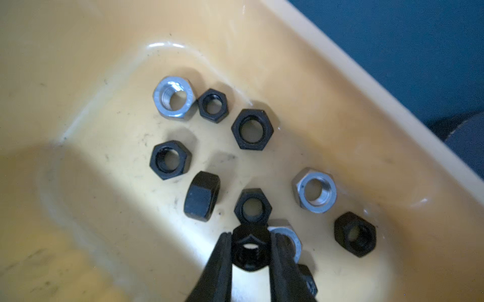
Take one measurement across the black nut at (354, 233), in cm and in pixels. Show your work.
Actual size ≈ 2.0 cm
Opposite edges: (345, 248), (364, 219)
Apparent size = √((364 - 345)² + (248 - 219)²) = 35 px
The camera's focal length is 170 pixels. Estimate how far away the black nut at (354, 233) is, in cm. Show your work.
Distance = focal length · actual size / apparent size = 170 · 2.0 / 35 = 9.7 cm
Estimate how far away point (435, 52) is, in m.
0.126
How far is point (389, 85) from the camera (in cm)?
12.3
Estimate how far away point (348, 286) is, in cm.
11.1
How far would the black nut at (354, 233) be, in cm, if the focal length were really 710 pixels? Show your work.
Distance = focal length · actual size / apparent size = 710 · 2.0 / 35 = 40.6 cm
